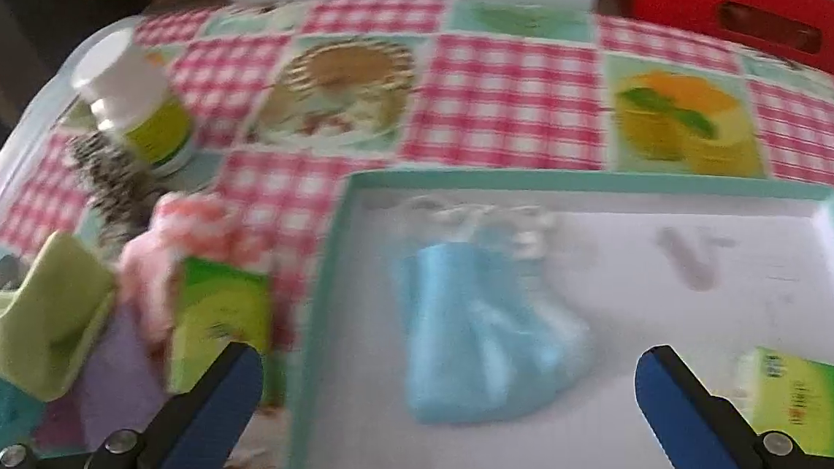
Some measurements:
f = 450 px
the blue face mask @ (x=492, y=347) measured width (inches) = 2.8
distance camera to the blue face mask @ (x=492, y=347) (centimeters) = 17.5
